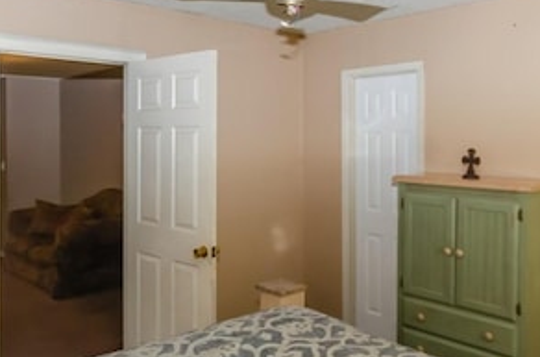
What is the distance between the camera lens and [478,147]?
350 cm

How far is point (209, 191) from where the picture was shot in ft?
9.94

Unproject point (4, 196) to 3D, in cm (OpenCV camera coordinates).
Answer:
(-328, 24, 716)

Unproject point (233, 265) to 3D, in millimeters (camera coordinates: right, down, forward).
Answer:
(-253, 612, 4030)

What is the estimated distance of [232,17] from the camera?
395cm

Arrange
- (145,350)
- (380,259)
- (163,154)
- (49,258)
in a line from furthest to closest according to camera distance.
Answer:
(49,258), (380,259), (163,154), (145,350)

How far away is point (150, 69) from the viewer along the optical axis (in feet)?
11.3

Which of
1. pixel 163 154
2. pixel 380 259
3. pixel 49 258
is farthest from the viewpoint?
pixel 49 258

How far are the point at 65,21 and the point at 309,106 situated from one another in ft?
6.14

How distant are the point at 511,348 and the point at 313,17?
2.35m

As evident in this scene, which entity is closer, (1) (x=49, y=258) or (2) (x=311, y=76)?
(2) (x=311, y=76)

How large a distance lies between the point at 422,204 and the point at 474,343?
802 mm

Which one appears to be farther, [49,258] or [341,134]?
[49,258]

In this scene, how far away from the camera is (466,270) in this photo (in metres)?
3.10

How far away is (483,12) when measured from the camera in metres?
3.46

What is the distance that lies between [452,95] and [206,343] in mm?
2318

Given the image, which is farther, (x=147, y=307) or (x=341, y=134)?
(x=341, y=134)

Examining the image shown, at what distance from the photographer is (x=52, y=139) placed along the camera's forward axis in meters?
7.62

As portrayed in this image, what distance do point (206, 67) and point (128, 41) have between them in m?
0.77

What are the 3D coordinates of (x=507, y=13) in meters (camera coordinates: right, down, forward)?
(1.33, -0.92, 3.36)

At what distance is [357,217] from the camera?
416 centimetres

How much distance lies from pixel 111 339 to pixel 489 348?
2.83 meters

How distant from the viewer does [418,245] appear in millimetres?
3323
